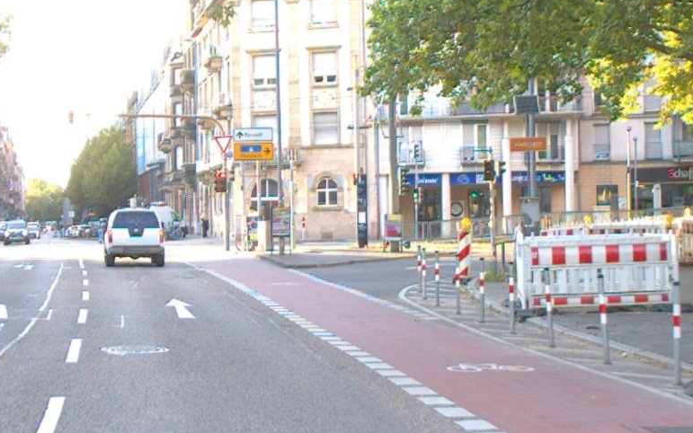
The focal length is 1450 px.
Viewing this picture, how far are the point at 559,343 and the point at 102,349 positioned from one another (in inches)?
218

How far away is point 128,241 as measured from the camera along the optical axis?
45.2 m

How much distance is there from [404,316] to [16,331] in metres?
6.28

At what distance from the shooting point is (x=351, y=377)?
13773 mm

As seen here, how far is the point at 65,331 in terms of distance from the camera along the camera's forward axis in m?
18.6

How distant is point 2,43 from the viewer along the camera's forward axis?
191 ft

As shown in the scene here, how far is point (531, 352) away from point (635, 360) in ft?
4.09

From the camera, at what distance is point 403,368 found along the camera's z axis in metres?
14.5

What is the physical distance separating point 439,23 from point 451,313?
2159 cm

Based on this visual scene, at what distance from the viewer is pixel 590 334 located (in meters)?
18.7

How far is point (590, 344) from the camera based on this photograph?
17730 millimetres

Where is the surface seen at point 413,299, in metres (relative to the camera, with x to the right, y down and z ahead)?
(1.21, 1.44, 26.61)

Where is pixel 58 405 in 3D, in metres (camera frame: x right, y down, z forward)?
(-2.29, 1.44, 11.47)

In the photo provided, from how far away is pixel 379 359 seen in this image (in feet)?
50.4

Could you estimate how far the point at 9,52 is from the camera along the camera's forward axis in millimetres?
58084

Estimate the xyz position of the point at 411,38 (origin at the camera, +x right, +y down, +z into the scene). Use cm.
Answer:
(197, -519, 4440)

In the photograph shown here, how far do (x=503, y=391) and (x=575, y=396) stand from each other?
64cm
